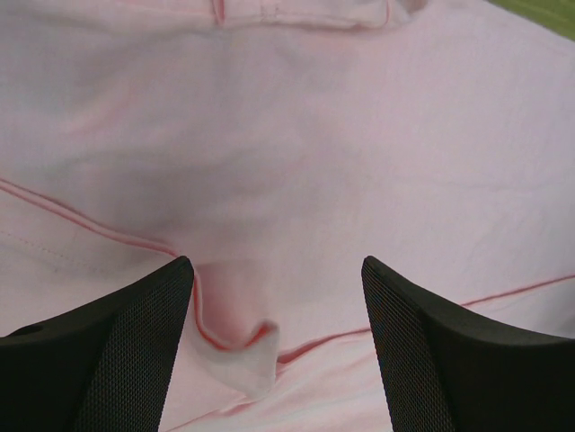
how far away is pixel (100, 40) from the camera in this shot Pixel (100, 40) has a depth from the camera of 0.138 m.
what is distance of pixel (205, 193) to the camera The estimated depth of pixel (205, 193) from the camera is 0.175 m.
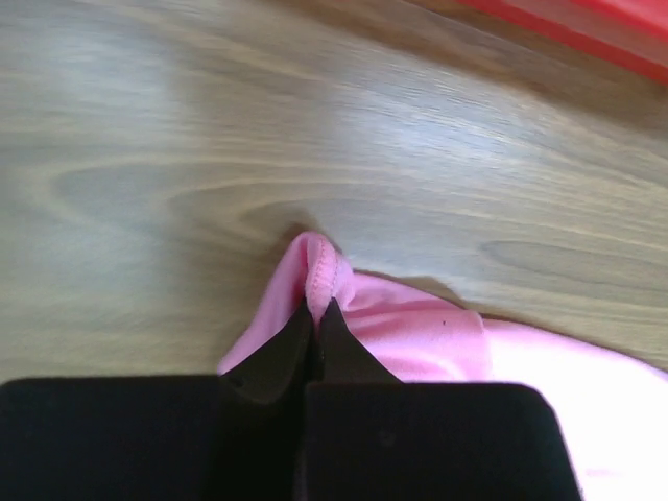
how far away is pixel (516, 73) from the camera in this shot Pixel (516, 73) has a depth from the camera of 0.144 m.
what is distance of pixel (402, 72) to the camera The estimated depth of pixel (402, 72) from the camera is 0.135 m.
